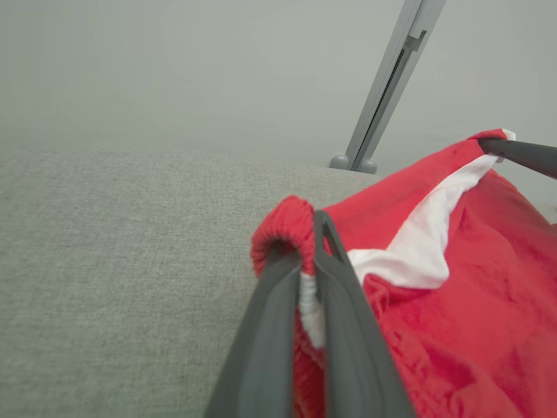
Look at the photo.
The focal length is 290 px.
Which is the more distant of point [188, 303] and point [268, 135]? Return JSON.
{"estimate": "point [268, 135]"}
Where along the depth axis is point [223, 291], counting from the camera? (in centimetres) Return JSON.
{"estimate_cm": 15}
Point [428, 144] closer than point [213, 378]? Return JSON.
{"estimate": false}
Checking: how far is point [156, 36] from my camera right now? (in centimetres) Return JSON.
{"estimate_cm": 44}
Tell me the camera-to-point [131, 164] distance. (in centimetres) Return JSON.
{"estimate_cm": 24}
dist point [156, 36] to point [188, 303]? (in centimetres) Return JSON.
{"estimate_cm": 45}
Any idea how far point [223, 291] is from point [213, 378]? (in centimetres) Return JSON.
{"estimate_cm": 4}
